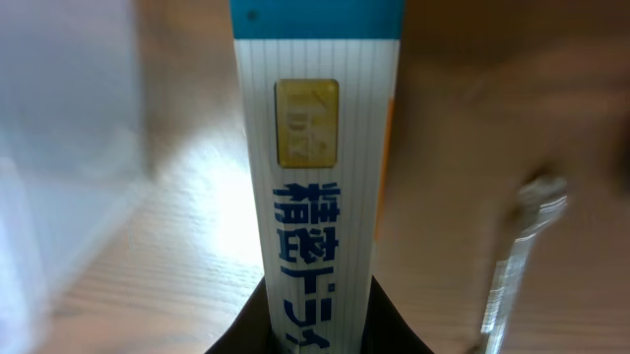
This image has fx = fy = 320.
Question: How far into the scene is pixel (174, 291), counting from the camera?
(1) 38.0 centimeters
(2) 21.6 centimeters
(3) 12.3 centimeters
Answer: (2) 21.6 centimeters

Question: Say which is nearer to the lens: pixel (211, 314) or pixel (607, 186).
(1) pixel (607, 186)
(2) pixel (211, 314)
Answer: (1) pixel (607, 186)

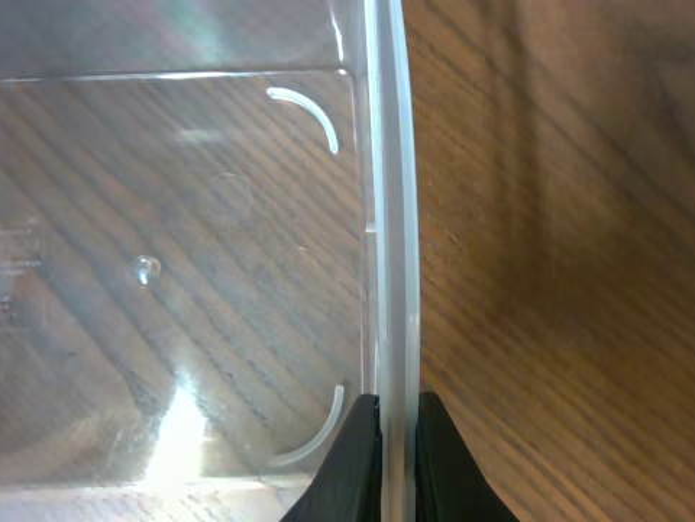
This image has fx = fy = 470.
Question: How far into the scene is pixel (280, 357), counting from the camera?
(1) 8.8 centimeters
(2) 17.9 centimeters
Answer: (2) 17.9 centimeters

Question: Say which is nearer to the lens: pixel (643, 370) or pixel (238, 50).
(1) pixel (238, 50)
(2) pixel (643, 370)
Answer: (2) pixel (643, 370)

